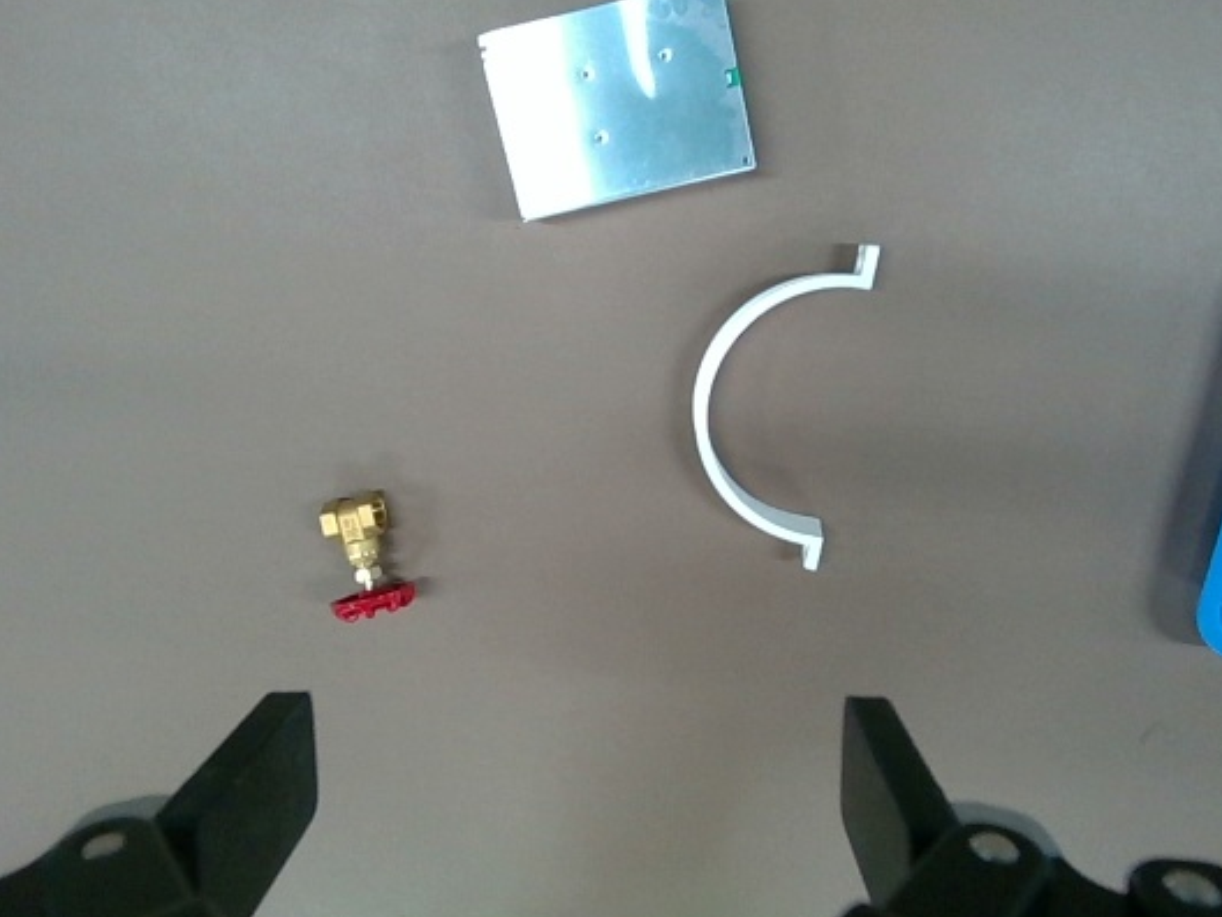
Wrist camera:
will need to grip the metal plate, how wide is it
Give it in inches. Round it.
The width across the metal plate works out to 5 inches.
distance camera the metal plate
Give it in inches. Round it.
The range from the camera to the metal plate is 19 inches.
